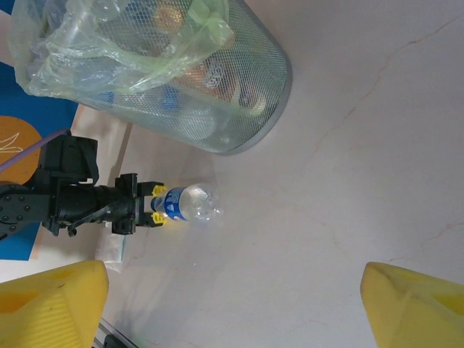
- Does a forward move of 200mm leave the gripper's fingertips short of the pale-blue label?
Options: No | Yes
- Yes
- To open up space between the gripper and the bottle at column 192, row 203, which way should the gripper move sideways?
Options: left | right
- right
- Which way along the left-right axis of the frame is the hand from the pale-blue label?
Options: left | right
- right
